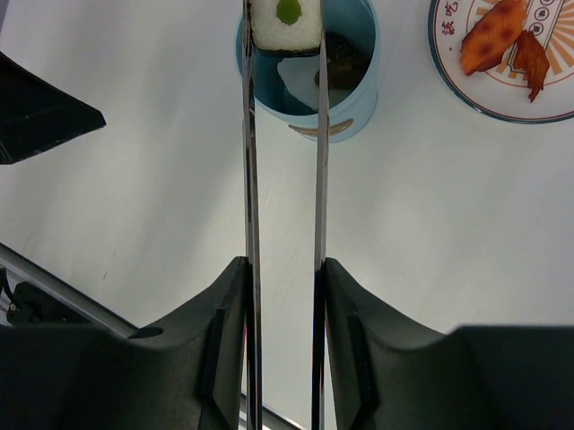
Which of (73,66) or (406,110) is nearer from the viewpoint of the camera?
(406,110)

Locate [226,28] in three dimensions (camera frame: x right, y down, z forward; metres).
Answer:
(-0.076, -0.225, 0.411)

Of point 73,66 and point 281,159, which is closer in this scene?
point 281,159

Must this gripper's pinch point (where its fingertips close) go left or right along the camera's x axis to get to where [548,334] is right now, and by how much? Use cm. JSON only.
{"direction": "right", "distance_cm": 2.6}

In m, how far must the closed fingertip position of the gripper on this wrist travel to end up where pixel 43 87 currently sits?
0.226

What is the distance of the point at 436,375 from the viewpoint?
4.3 centimetres

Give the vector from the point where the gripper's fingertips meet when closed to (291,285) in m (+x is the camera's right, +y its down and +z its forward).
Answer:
(0.003, 0.061, 0.275)

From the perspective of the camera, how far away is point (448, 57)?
1.146 ft

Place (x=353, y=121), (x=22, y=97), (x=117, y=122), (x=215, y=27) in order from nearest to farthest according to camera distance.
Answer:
(x=22, y=97) → (x=353, y=121) → (x=215, y=27) → (x=117, y=122)

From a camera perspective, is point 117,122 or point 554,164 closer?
point 554,164

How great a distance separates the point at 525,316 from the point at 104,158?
1.771 ft

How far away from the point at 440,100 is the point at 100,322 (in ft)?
1.684

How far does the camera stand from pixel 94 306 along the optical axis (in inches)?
19.49

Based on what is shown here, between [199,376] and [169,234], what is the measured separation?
0.413 meters

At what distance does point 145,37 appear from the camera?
43.6 centimetres

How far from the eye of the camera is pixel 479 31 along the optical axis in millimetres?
331

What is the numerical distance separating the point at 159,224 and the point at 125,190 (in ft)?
0.218

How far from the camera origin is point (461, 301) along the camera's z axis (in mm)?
381

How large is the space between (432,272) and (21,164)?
1.885ft

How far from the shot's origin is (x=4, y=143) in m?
0.221

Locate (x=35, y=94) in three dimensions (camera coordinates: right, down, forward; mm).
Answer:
(-176, -86, 240)

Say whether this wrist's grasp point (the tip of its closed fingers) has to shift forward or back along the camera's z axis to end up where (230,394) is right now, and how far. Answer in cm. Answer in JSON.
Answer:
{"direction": "back", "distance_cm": 5.3}

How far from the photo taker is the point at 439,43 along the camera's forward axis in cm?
34.7

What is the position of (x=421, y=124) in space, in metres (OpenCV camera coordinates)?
(0.140, -0.100, 0.373)

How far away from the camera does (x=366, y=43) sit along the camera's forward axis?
0.971 ft

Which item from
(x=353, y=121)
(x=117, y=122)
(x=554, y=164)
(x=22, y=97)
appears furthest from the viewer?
(x=117, y=122)

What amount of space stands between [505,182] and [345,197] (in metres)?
0.165
